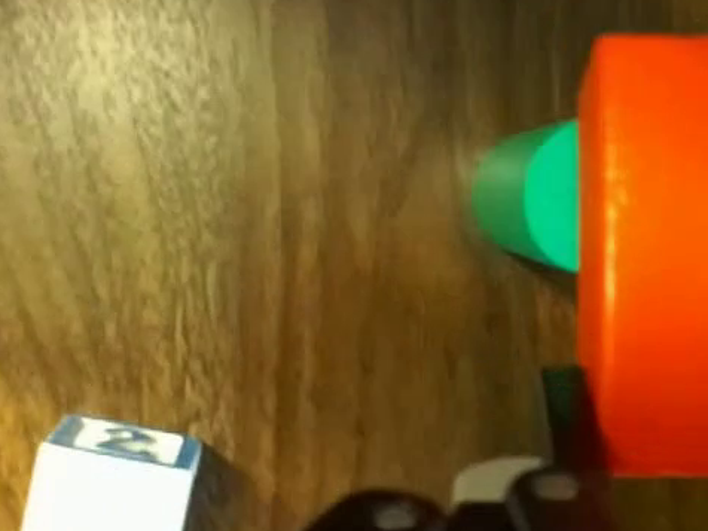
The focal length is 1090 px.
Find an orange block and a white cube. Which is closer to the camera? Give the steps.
Orange block: pixel (692, 110), depth ≈ 14.8 cm
White cube: pixel (110, 485), depth ≈ 22.1 cm
Depths: 14.8 < 22.1
Closer: orange block
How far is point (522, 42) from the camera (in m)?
0.252
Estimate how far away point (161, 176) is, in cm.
24.3
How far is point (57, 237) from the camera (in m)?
0.241
